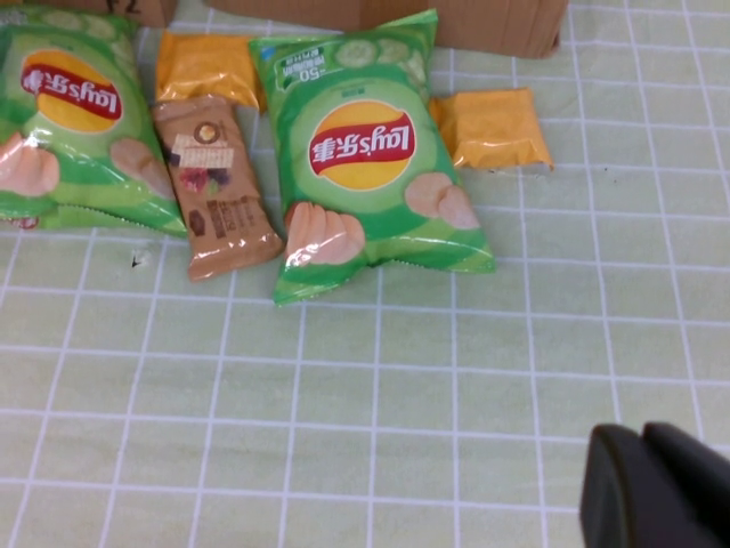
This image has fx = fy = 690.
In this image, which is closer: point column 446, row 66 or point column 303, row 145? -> point column 303, row 145
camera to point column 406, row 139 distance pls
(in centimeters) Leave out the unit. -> 43.0
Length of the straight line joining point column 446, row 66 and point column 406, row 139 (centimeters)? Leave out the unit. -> 13.2
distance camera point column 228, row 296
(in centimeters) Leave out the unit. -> 44.1
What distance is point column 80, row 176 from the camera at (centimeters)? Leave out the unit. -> 42.4
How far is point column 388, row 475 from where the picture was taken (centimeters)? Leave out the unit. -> 39.5
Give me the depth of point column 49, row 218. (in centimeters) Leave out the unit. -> 44.7
